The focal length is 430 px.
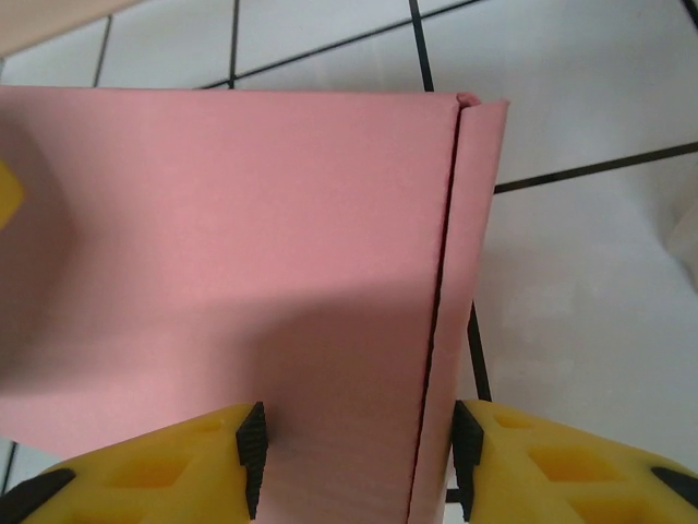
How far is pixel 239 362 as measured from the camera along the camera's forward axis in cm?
10.6

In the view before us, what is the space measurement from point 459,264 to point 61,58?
13.27 inches

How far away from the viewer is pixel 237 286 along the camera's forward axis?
0.331ft

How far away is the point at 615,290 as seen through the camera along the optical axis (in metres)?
0.135

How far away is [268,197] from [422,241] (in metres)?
0.034

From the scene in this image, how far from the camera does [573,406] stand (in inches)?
5.00

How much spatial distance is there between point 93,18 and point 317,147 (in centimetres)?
31.6

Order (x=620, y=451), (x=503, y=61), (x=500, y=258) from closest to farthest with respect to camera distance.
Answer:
(x=620, y=451) → (x=500, y=258) → (x=503, y=61)

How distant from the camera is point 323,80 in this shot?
20.8 centimetres

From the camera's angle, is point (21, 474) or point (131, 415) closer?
point (131, 415)

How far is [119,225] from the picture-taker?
0.352 feet

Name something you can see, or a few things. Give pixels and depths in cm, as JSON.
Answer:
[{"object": "box", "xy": [241, 251], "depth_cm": 9.8}]

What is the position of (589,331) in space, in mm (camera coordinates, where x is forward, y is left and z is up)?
(133, -75, -20)

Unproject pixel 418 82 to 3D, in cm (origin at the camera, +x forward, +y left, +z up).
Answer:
(18.9, -3.1, 8.1)

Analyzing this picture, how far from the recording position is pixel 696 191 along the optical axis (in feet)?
0.431

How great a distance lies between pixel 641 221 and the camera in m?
0.140

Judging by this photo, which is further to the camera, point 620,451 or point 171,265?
point 171,265
